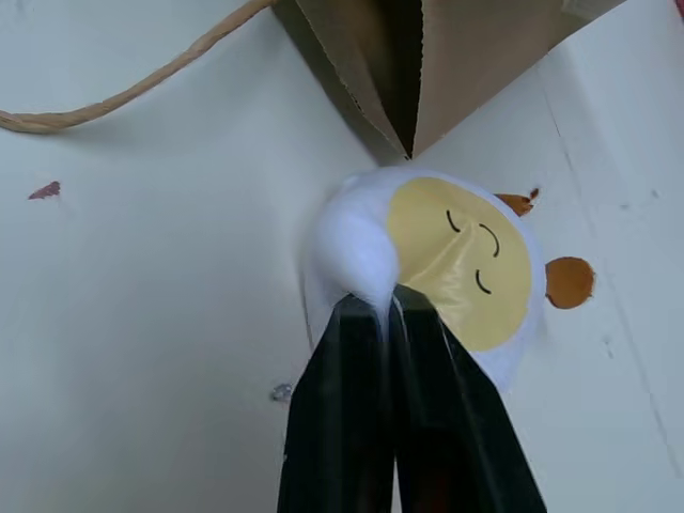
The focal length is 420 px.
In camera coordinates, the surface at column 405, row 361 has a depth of 69 mm.
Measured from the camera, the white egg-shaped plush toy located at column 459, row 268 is 116 mm away.
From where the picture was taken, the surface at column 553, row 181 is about 216 mm away.
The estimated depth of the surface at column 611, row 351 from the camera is 208 mm.
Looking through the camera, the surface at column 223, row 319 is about 121 mm away.
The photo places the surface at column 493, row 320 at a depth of 120 mm.
